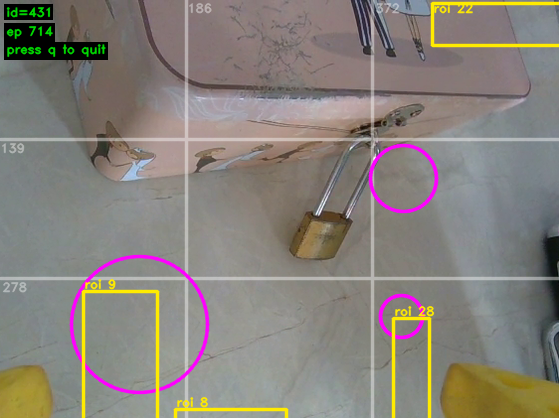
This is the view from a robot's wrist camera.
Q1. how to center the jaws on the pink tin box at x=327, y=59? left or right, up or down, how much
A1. 3.0 cm to the right; 7.0 cm up

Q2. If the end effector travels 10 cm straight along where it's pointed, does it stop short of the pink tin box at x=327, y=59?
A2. nope

